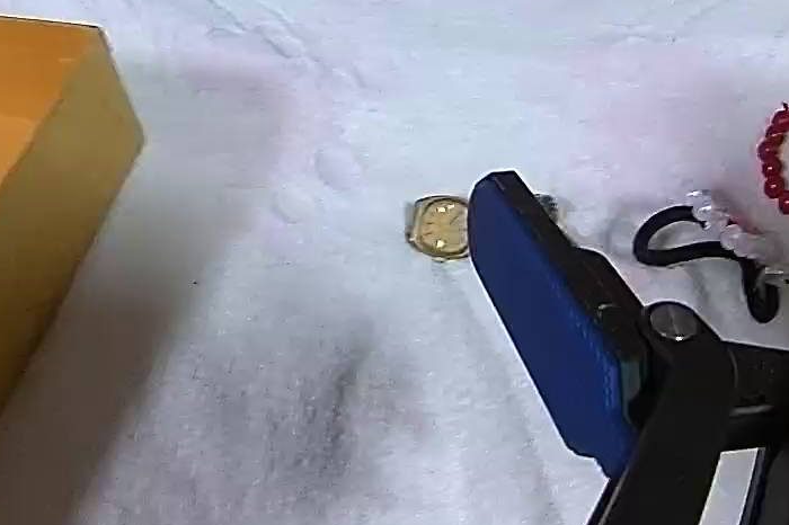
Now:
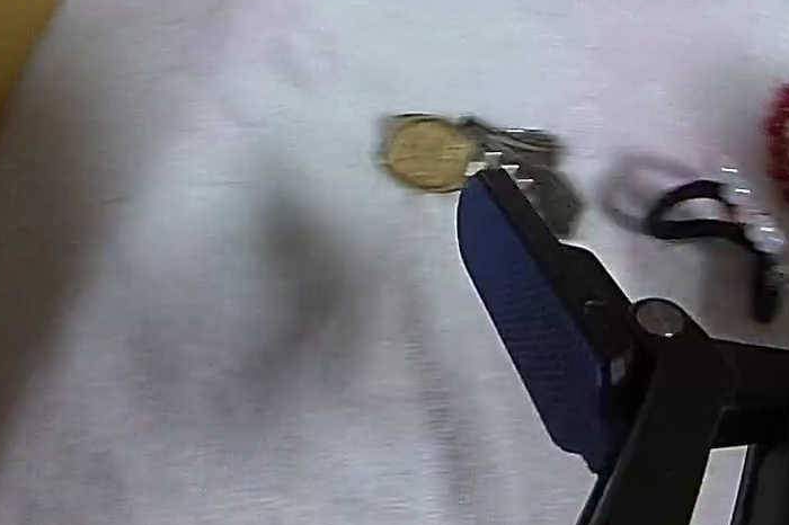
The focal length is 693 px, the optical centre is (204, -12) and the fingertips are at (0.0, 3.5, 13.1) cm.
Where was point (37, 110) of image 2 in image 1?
[126, 224]
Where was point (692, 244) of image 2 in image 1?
[691, 266]
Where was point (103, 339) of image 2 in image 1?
[183, 383]
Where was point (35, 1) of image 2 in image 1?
[120, 145]
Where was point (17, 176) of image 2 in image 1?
[111, 271]
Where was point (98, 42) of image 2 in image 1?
[173, 171]
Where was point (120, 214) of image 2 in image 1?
[193, 293]
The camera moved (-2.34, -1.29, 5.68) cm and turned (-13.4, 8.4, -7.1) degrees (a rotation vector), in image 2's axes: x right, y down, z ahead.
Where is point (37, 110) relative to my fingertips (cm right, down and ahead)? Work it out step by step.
Match in image 1: (126, 224)
Lens distortion: too large to triangulate
Depth by eye: about 20.2 cm
Right of the camera: about -5.0 cm
Down from the camera: about 3.7 cm
From the fingertips = (right, down, depth) - fingertips = (-5.0, 3.7, 20.2) - (0.0, 3.5, 13.1) = (-5.0, 0.2, 7.1) cm
Between the fingers? no
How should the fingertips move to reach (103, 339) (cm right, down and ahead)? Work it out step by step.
Match in image 1: (183, 383)
Lens distortion: too large to triangulate
Depth by eye: about 15.6 cm
Right of the camera: about -2.5 cm
Down from the camera: about 8.8 cm
From the fingertips = (right, down, depth) - fingertips = (-2.5, 8.8, 15.6) - (0.0, 3.5, 13.1) = (-2.5, 5.3, 2.5) cm
Between the fingers? no
